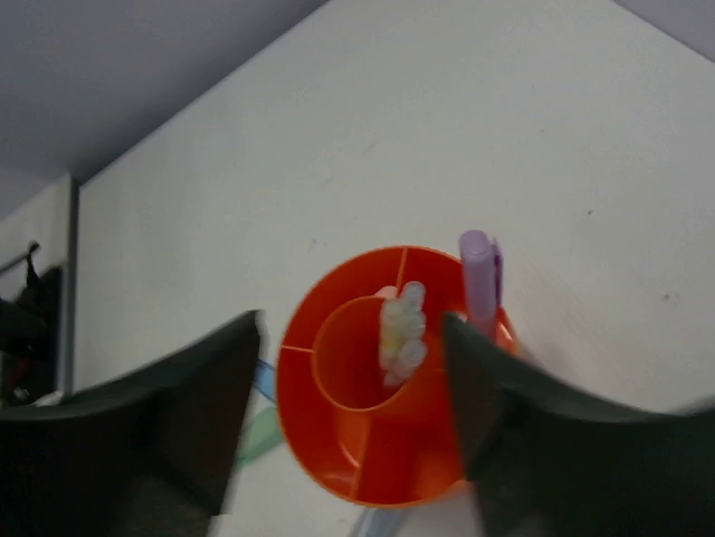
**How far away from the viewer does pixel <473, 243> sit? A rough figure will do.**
About 20 centimeters

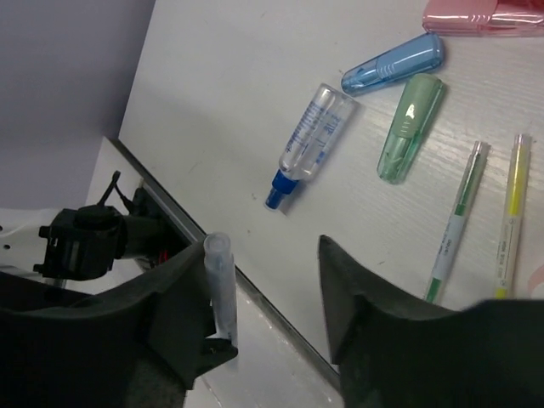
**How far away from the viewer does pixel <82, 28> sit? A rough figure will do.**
About 56 centimeters

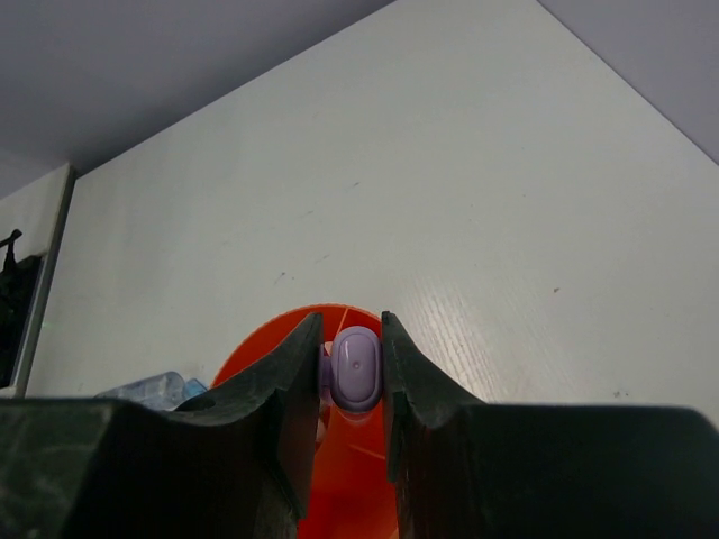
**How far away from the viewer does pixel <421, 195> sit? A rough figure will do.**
About 41 centimeters

